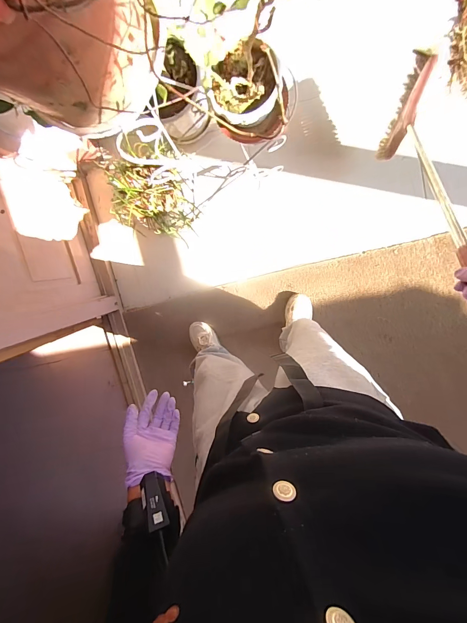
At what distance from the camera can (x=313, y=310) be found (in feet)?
4.175

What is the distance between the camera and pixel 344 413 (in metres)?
0.330

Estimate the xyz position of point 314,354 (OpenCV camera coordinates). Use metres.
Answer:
(0.163, 0.087, 0.604)

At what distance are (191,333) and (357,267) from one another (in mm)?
745

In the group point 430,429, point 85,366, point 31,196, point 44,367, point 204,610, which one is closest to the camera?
point 204,610

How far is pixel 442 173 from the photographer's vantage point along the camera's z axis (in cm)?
121.5

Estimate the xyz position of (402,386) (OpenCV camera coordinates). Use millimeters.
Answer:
(740, 328, 1315)

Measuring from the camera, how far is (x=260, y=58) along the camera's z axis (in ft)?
2.253

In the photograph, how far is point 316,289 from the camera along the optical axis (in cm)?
125.5

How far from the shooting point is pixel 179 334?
1.432 metres

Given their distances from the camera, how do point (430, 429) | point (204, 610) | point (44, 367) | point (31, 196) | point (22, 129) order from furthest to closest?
point (44, 367), point (31, 196), point (22, 129), point (430, 429), point (204, 610)

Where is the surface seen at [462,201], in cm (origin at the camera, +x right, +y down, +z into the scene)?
(94.0, -45.0, 123.1)

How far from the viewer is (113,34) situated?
333 mm

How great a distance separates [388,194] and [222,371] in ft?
3.177

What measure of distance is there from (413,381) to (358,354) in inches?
10.76

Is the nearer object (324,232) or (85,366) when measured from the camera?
(324,232)

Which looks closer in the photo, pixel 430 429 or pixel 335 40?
pixel 430 429

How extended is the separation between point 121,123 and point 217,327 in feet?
3.360

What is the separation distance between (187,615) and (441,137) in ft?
5.240

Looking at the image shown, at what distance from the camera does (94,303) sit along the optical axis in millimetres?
1346

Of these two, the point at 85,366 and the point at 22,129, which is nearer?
the point at 22,129

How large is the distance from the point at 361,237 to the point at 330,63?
0.717m

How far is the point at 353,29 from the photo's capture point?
1.159 meters
